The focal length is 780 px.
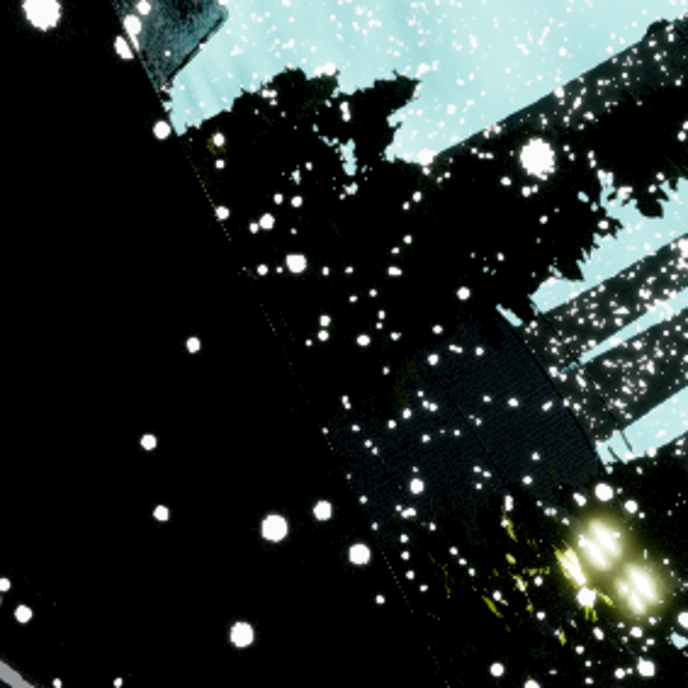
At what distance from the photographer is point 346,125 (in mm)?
17193

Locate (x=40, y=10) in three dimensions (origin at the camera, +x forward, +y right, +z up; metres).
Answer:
(3.90, -1.50, 1.61)

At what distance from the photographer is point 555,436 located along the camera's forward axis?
2632 centimetres

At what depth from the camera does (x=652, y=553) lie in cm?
2095

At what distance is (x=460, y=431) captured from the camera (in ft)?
85.5

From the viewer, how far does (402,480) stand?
2554 cm

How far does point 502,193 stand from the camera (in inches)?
942

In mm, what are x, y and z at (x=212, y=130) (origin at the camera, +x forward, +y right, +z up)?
(29429, -4923, 7680)

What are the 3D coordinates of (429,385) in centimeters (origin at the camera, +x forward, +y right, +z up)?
(2661, 277, -153)

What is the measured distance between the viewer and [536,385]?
87.2ft

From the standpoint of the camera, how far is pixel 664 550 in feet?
67.0

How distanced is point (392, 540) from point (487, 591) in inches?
259

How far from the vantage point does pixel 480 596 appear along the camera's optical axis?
66.3ft
